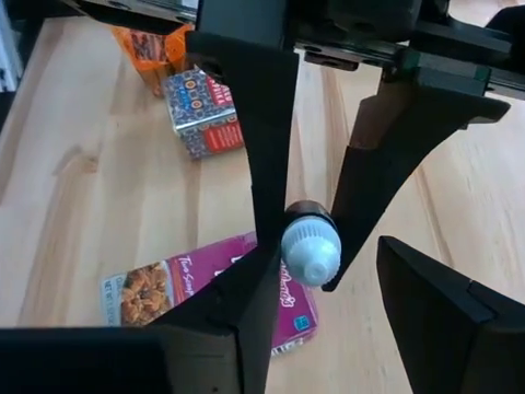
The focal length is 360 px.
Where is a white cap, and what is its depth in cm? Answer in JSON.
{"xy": [311, 244], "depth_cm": 9.8}
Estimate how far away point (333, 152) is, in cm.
31.1
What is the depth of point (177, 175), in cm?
30.2
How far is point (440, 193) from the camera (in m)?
0.291
